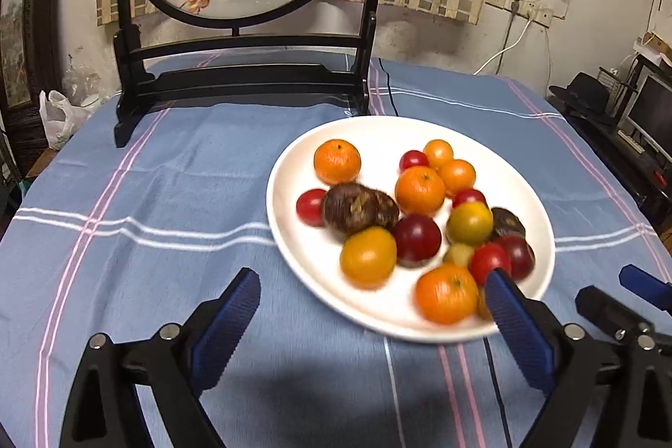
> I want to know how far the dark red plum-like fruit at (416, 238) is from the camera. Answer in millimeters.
Around 201 millimeters.
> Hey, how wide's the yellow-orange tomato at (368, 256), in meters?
I'd say 0.037 meters.
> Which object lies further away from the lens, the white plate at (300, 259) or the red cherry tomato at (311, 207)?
The farther one is the red cherry tomato.
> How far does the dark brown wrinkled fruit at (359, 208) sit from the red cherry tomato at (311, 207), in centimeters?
approx 4.3 centimeters
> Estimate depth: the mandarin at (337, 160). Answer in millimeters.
It's about 256 millimeters away.
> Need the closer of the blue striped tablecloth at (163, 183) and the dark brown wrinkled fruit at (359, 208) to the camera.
The dark brown wrinkled fruit is nearer.
